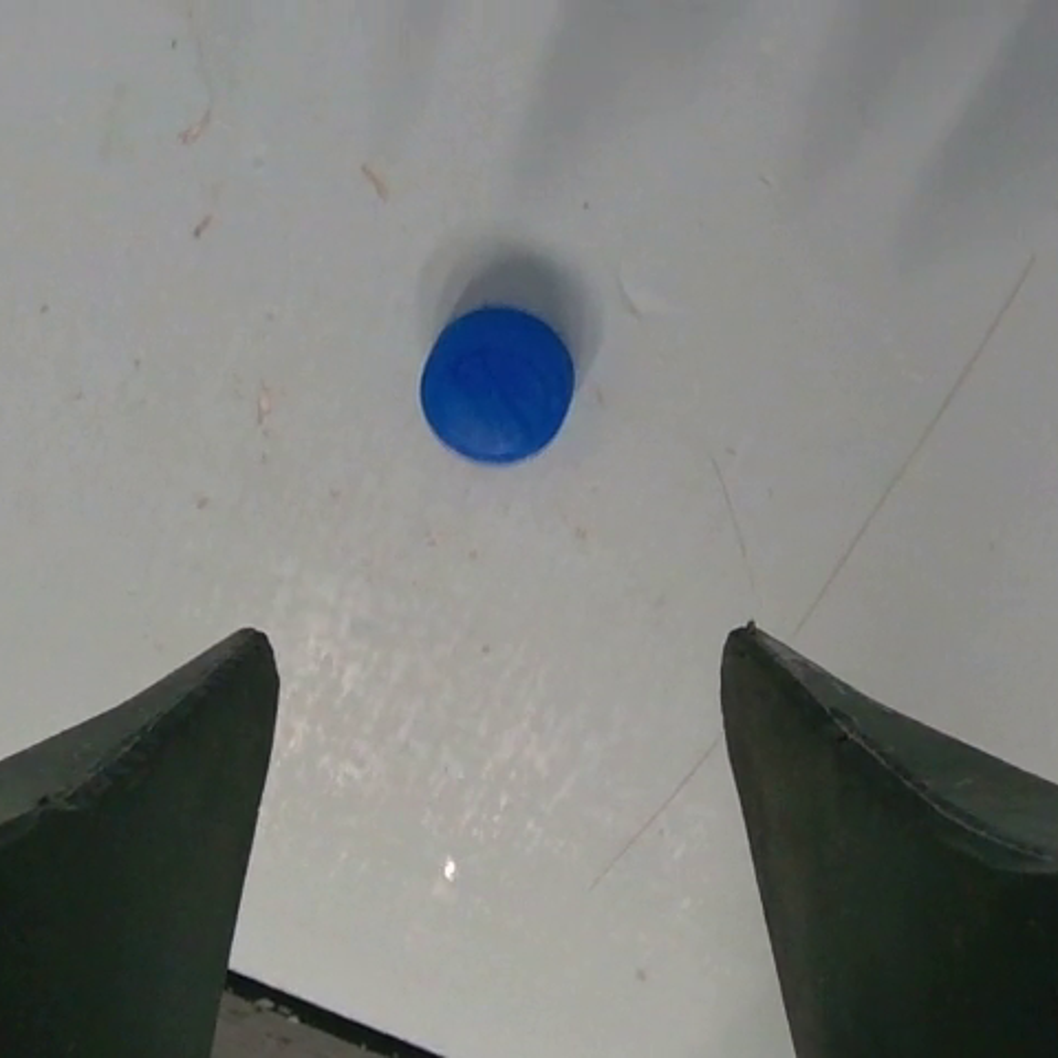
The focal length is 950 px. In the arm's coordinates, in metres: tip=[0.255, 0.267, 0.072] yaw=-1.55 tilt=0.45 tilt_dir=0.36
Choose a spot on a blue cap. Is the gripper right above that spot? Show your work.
Blue cap: at (499, 382)
Going straight down, the gripper lands at: (545, 481)
Gap right in the picture ≈ -0.008 m
Gap up in the picture ≈ 0.024 m
Picture right, in the arm's axes = (cos(yaw), sin(yaw)) = (cos(-1.55), sin(-1.55)) = (0.021, -1.000)
Picture up, in the arm's axes = (-sin(yaw), cos(yaw)) = (1.000, 0.021)
Move = gap right × picture right + gap up × picture up = -0.008 × (0.021, -1.000) + 0.024 × (1.000, 0.021) = (0.024, 0.009) m
Target = tip + move = (0.255, 0.267) + (0.024, 0.009) = (0.279, 0.276) m
Distance to move = √(0.024² + 0.009²) = 0.026 m
Lined up (within 0.02 m)? 0.026 ≥ 0.02, so no
